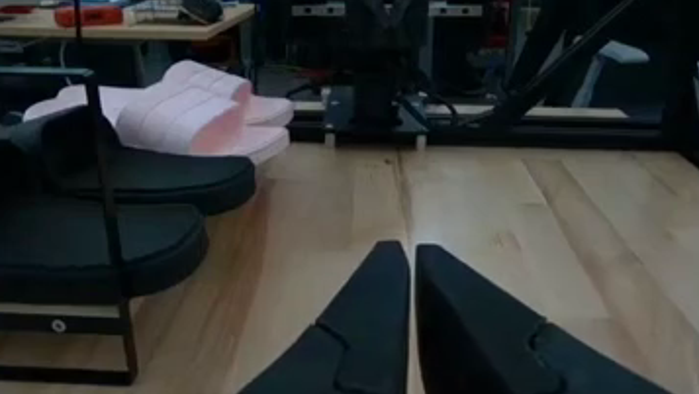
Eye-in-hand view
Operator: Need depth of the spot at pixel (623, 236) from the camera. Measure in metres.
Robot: About 0.560 m
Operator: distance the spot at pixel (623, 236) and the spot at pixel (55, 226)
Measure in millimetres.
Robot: About 457 mm
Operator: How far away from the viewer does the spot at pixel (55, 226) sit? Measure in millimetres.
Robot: About 398 mm
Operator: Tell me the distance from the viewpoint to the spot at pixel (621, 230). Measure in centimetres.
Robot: About 57.3 cm
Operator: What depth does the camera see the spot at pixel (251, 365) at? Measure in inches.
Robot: About 15.7 in
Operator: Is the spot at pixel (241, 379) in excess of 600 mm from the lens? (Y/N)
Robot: N
